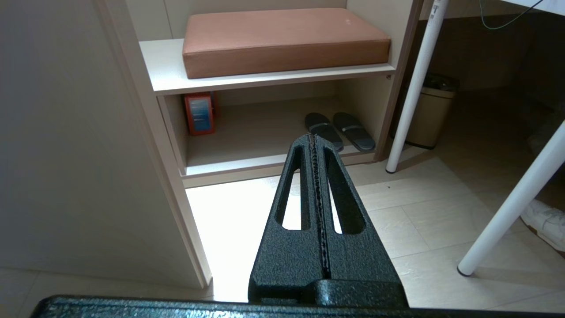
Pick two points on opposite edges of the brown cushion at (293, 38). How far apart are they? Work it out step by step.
True size ≈ 69.2 cm
Edge pixels: (183, 47), (381, 31)
Size in pixels = √((381 - 183)² + (47 - 31)²) = 199 px
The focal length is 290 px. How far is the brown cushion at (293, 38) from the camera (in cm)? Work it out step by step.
Depth = focal length × true size / size in pixels = 290 × 69.2 / 199 = 100.8 cm
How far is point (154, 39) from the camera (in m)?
1.238
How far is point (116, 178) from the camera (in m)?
0.565
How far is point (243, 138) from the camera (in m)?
1.301
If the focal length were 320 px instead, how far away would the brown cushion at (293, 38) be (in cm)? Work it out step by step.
Depth = focal length × true size / size in pixels = 320 × 69.2 / 199 = 111.3 cm
